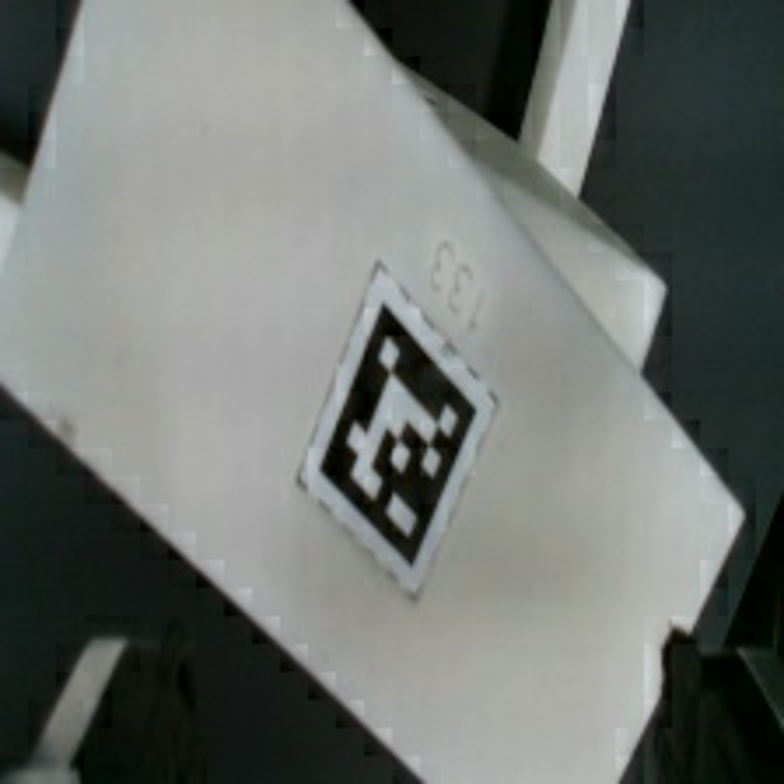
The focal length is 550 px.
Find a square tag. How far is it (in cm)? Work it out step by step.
Pixel: (400, 428)
Edge pixels: (328, 403), (475, 459)
Apparent size = √((475 - 328)² + (459 - 403)²) = 157 px
Actual size ≈ 2.6 cm
Distance = focal length × actual size / apparent size = 550 × 2.6 / 157 = 9.1 cm
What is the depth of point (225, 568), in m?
0.095
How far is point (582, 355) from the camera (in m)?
0.095
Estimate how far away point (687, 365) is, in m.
0.281
